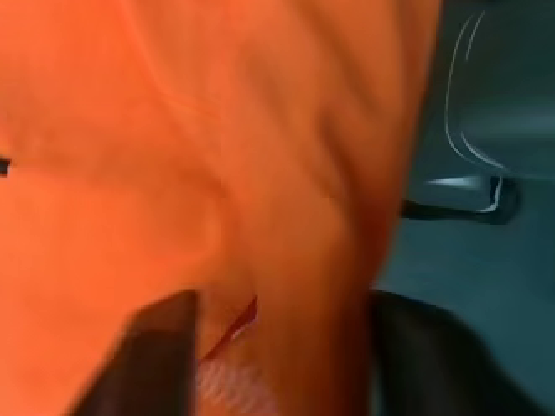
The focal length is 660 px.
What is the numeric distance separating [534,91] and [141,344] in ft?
0.851

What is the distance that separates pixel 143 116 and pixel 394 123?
0.143 feet

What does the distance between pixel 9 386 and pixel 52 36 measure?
0.071m

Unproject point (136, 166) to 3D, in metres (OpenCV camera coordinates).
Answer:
(-0.025, -0.007, 0.116)

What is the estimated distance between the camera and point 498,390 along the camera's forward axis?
0.250 ft

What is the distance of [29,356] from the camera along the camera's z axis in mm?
130

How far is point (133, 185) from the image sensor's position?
0.384ft

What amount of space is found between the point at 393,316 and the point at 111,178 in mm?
57

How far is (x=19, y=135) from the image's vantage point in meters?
0.122

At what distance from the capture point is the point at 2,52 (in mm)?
121

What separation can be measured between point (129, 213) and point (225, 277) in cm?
2.2

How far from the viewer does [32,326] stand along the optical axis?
129mm

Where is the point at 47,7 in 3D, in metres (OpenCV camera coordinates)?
(-0.040, -0.035, 0.117)

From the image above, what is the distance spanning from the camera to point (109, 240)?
121 millimetres

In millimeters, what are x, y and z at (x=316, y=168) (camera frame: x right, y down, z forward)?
(5, -5, 92)

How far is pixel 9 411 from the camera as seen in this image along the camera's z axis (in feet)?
0.432

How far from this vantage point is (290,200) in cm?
9.3
